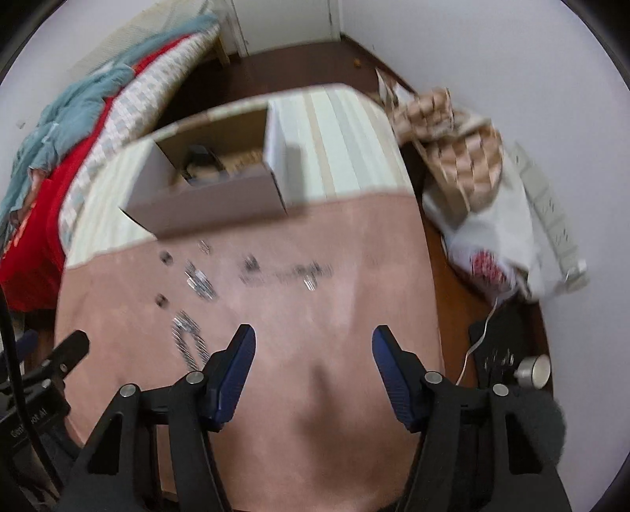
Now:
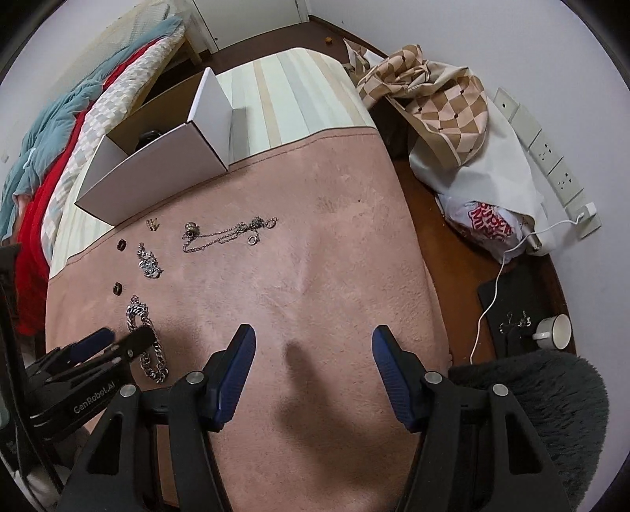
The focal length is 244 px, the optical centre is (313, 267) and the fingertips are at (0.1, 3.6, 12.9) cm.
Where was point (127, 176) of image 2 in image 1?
[189, 200]
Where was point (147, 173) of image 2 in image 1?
[210, 202]
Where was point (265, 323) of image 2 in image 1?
[311, 353]
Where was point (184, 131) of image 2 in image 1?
[262, 179]
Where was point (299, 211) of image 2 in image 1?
[350, 263]
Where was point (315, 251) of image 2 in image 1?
[359, 299]
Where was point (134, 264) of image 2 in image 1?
[183, 281]
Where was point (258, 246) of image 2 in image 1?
[314, 289]
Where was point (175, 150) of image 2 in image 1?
[246, 191]
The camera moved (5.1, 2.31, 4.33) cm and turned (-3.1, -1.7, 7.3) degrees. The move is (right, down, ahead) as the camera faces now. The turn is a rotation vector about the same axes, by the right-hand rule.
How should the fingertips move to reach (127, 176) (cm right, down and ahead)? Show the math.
In image 1: (189, 200)
Lens distortion: too large to triangulate
Depth by eye ≈ 17.0 cm
Right of the camera ≈ -17.8 cm
Down from the camera ≈ -8.8 cm
From the fingertips = (right, down, depth) - fingertips = (-17.8, -8.8, 17.0) - (0.1, 3.6, 12.9) = (-17.9, -12.4, 4.1) cm
Between the fingers? no
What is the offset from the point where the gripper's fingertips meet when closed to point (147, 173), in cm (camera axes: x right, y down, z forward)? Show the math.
In image 1: (210, 202)
Lens distortion: too large to triangulate
Depth by eye ≈ 17.7 cm
Right of the camera ≈ -15.7 cm
Down from the camera ≈ -8.8 cm
From the fingertips = (right, down, depth) - fingertips = (-15.7, -8.8, 17.7) - (0.1, 3.6, 12.9) = (-15.8, -12.4, 4.8) cm
Between the fingers? no
